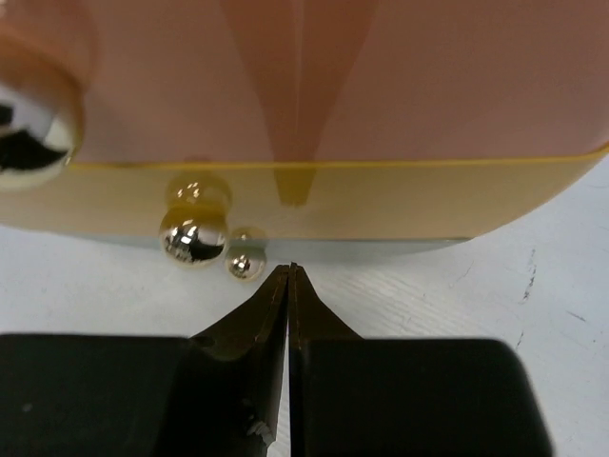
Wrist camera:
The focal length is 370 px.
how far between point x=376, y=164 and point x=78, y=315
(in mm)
A string stretched from point x=376, y=164 to point x=78, y=315 would measure 258 millimetres.
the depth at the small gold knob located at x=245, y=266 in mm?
The small gold knob located at x=245, y=266 lies at roughly 196 millimetres from the camera.
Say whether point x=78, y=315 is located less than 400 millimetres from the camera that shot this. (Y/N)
Y.
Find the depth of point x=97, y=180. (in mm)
Relative to the camera, point x=97, y=180 sits at a depth of 116 millimetres.
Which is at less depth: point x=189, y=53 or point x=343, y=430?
Of point x=343, y=430 and point x=189, y=53, the one nearer the lens is point x=343, y=430.
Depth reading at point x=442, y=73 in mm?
In this image, the depth of point x=442, y=73 is roughly 73 millimetres.
